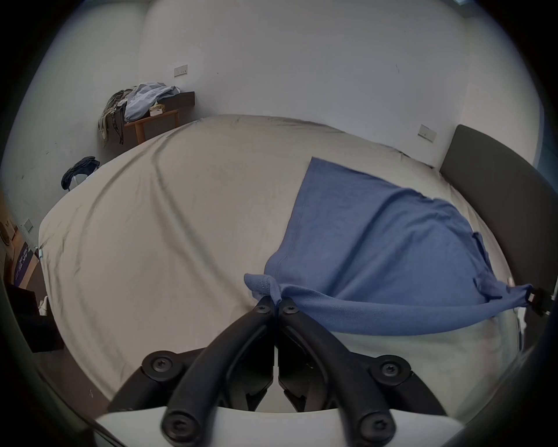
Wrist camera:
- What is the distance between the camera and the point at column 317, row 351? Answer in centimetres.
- 5.3 centimetres
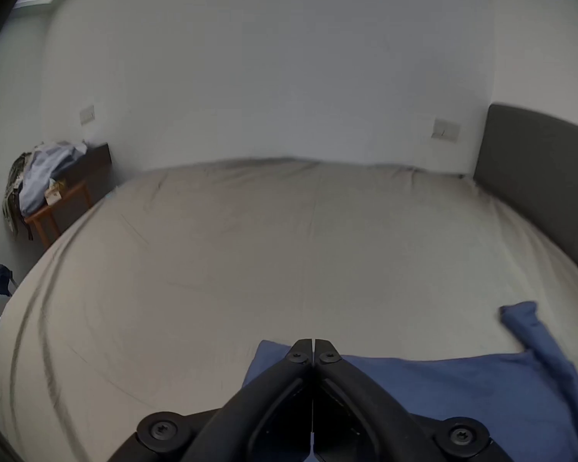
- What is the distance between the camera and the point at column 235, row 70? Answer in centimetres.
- 84.6 centimetres
